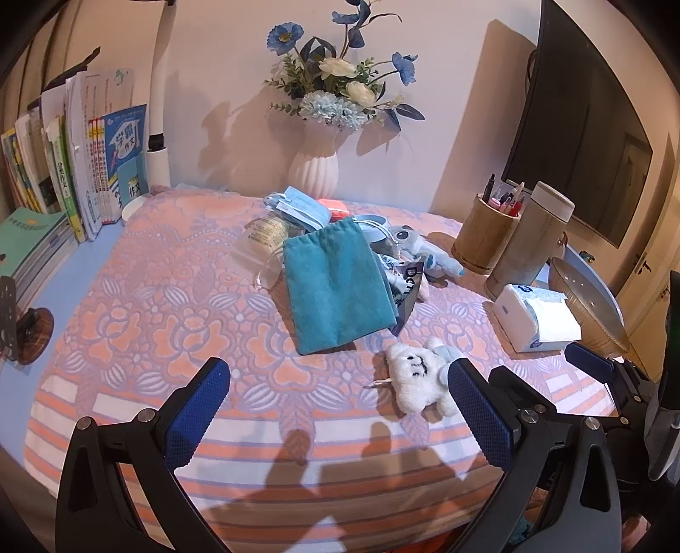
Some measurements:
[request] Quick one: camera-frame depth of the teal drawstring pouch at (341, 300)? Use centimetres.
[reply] 24.4 centimetres
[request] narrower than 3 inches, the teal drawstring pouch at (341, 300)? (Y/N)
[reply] N
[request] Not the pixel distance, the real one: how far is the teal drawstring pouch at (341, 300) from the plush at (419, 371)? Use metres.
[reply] 0.096 metres
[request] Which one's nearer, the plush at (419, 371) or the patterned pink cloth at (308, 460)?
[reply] the patterned pink cloth
